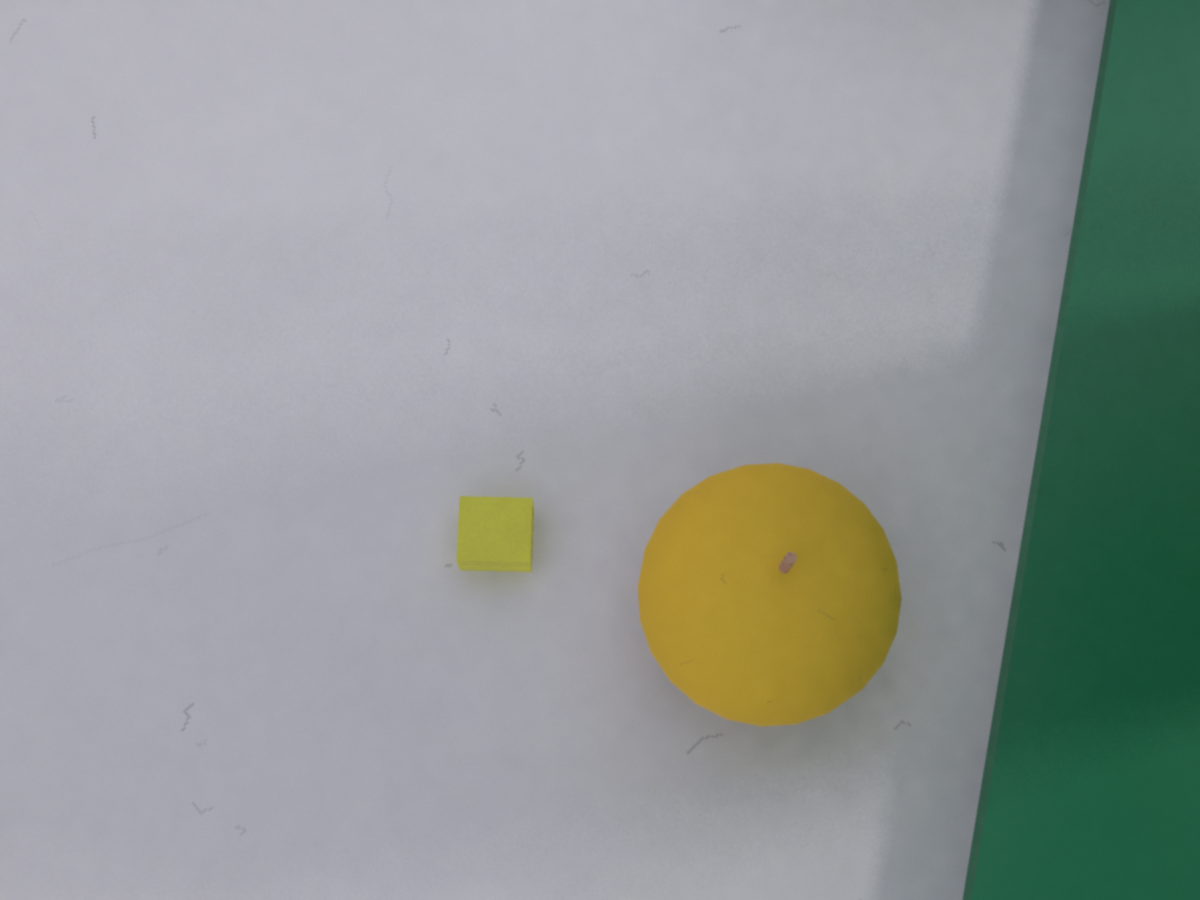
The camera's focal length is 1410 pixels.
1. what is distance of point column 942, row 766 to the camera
35.1 cm
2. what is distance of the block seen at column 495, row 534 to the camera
35.5 cm
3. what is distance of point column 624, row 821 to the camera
34.6 cm
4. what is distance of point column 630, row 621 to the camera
36.1 cm
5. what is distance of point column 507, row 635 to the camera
35.9 cm
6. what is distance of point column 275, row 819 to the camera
34.5 cm
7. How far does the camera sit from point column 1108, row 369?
37.3 cm
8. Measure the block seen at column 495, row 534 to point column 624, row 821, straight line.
7.7 cm
